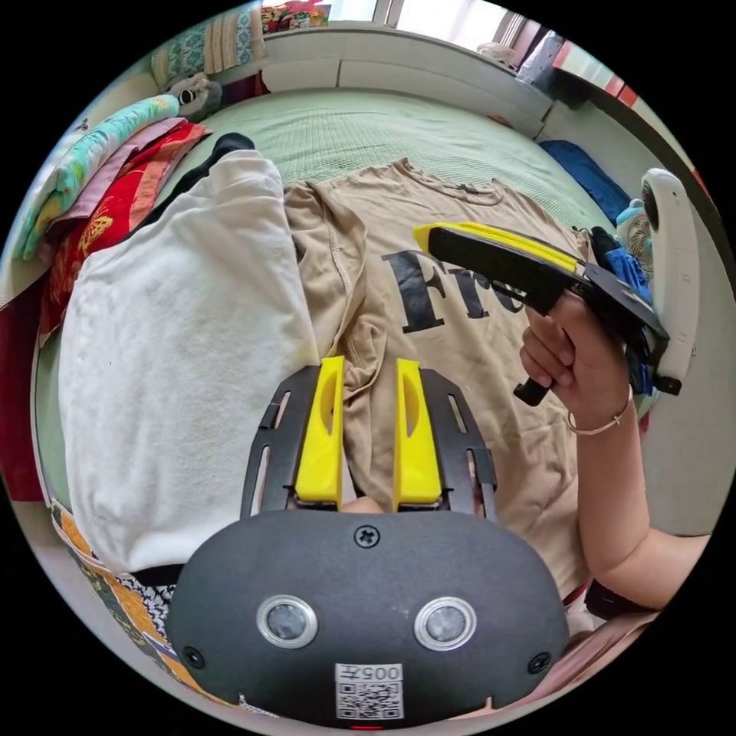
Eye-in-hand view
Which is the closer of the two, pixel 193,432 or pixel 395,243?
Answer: pixel 193,432
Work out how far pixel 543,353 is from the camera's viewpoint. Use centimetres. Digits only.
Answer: 13.6
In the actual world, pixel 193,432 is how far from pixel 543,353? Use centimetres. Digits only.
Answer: 28.3
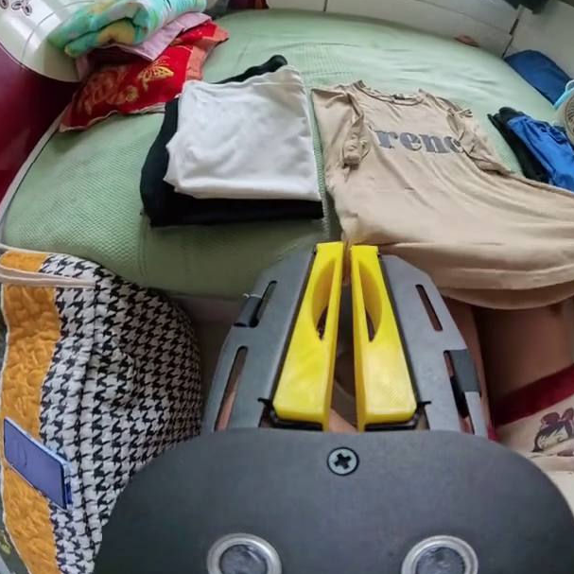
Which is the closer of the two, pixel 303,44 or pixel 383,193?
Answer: pixel 383,193
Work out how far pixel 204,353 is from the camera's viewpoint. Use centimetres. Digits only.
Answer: 90.9
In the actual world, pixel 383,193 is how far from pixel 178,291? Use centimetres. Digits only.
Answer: 46.8
